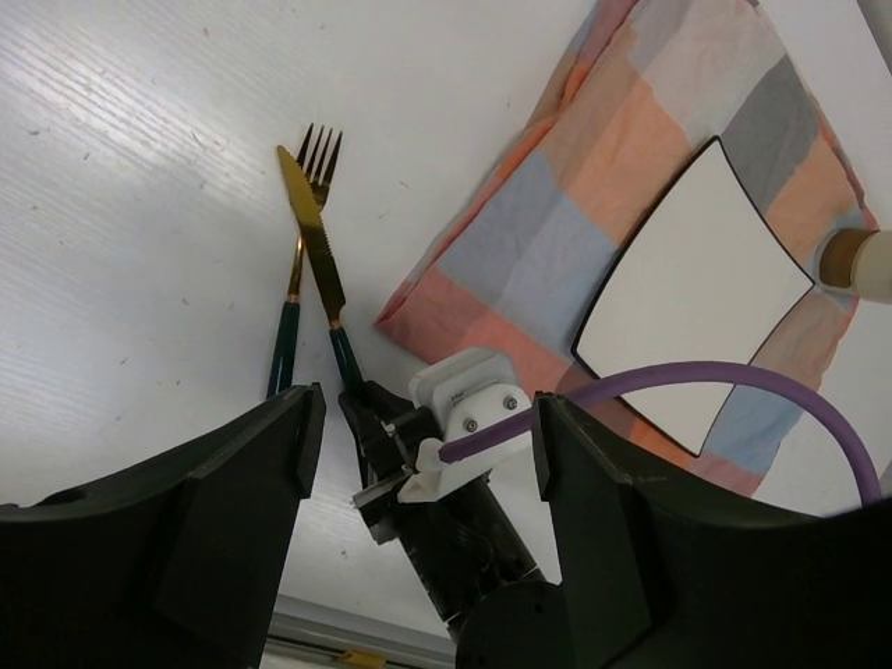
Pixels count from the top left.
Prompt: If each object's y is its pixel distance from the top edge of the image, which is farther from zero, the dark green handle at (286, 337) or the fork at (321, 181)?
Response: the dark green handle

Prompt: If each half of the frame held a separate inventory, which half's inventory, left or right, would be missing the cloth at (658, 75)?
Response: left

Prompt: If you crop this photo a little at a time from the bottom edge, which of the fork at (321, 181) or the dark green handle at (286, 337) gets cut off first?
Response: the dark green handle

